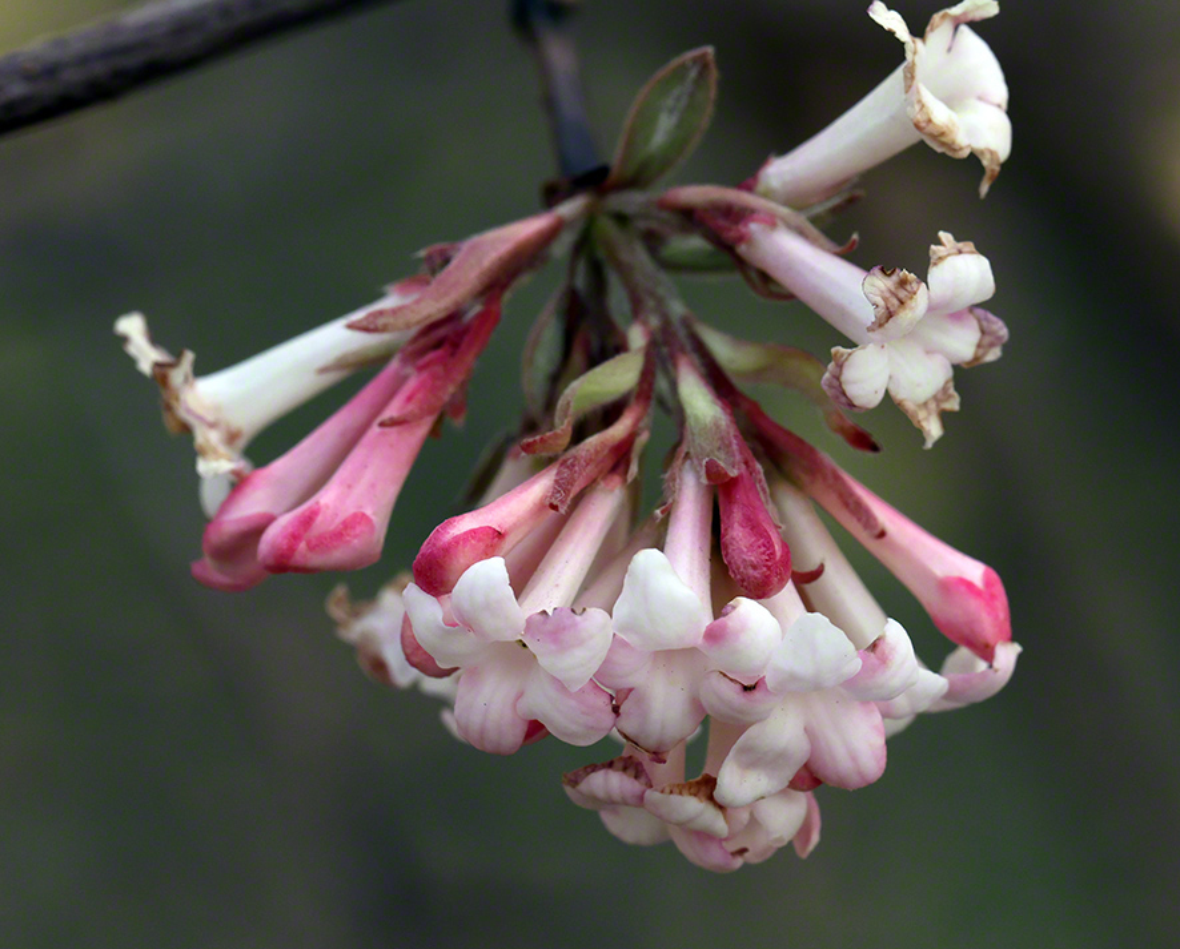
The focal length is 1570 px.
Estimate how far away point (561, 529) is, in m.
0.068
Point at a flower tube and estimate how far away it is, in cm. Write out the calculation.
Position in the image: (256, 381)
Edges: (165, 410), (408, 333)
Size in pixels = √((408 − 165)² + (410 − 333)²) = 255 px
Real size ≈ 1.2 cm
Distance from the camera = focal length × real size / size in pixels = 1570 × 1.2 / 255 = 7.4 cm
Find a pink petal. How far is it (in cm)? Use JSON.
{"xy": [568, 708], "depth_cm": 6.0}
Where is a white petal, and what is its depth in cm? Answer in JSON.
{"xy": [765, 758], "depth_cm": 6.2}
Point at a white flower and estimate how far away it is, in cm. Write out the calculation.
Position in the image: (891, 321)
Edges: (739, 244), (990, 361)
Size in pixels = √((990 − 739)² + (361 − 244)²) = 277 px
Real size ≈ 1.1 cm
Distance from the camera = focal length × real size / size in pixels = 1570 × 1.1 / 277 = 6.2 cm
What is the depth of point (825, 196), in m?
0.074
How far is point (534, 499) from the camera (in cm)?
6.6
